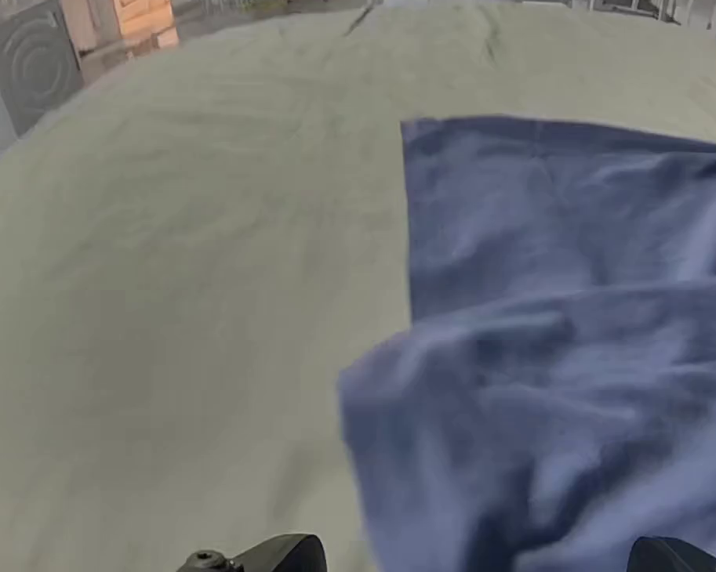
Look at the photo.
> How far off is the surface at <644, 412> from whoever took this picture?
Approximately 0.136 m.
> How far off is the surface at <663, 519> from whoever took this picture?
Approximately 0.109 m.
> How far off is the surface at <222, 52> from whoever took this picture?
Approximately 0.738 m.
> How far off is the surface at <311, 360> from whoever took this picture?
Approximately 0.195 m.
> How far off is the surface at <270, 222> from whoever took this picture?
Approximately 0.278 m.
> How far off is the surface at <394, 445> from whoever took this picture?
Approximately 0.151 m.
